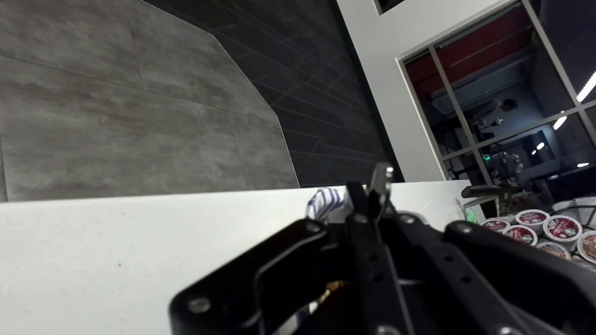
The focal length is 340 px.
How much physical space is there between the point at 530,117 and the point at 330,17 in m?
2.343

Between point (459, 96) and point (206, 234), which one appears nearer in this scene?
point (206, 234)

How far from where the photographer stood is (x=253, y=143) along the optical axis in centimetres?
176.4

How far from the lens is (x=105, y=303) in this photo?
4.66 inches

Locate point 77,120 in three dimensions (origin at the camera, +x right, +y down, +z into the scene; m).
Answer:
(-0.675, -0.147, 1.038)

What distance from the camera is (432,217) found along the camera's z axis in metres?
0.616

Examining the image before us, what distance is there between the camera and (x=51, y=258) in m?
0.110

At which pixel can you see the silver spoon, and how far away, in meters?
[382, 182], 0.152 meters

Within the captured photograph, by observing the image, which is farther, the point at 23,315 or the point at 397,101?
the point at 397,101

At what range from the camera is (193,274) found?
0.500 feet

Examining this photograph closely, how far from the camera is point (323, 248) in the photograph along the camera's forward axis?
0.120 metres

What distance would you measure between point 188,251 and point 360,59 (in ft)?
13.370

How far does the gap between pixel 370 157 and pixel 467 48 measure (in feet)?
5.469

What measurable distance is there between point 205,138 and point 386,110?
270.8 centimetres

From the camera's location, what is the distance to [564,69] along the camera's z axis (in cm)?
317.0

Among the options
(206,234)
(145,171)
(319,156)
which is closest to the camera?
(206,234)

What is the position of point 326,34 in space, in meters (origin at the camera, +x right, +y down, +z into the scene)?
(0.260, -1.374, 3.485)

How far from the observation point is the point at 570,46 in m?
3.175
